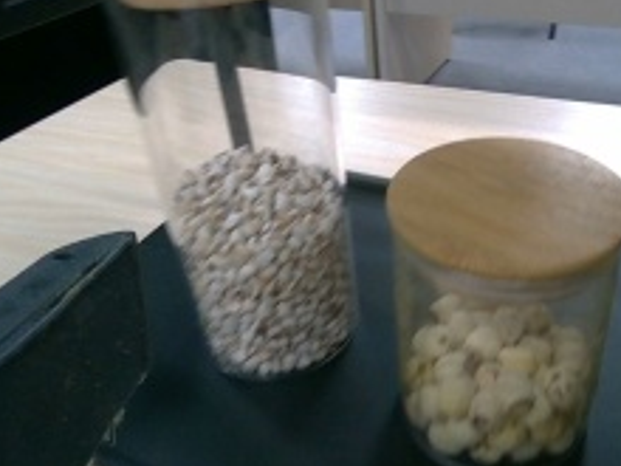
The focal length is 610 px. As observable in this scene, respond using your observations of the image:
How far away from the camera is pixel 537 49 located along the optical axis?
7.475 ft

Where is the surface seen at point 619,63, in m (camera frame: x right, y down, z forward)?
(1.113, -0.609, 2.085)

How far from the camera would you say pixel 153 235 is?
34.7 cm

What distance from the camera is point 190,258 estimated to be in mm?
220

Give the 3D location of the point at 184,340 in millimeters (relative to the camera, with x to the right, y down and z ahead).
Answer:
(-53, 46, 271)

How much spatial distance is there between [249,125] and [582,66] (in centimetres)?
225.0

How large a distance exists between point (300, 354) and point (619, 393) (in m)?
0.122

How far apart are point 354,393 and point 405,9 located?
1716mm

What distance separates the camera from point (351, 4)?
1.835 m

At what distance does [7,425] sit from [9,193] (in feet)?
1.280

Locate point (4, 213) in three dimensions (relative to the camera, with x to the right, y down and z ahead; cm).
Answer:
(-18.7, -1.3, 39.7)

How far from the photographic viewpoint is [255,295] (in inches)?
8.49

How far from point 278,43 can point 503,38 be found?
2.510 m

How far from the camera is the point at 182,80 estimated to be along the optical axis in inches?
6.82

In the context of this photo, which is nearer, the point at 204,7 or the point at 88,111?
the point at 204,7

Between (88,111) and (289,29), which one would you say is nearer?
(289,29)

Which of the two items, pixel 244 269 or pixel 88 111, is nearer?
pixel 244 269

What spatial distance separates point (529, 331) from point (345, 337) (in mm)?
106

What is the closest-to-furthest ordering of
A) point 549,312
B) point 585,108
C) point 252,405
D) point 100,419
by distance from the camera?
point 100,419, point 549,312, point 252,405, point 585,108

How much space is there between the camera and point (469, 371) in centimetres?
17.2

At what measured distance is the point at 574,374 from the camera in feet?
0.565

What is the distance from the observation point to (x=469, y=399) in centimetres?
17.8

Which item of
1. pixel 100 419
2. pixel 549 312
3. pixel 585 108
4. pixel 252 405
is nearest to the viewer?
pixel 100 419
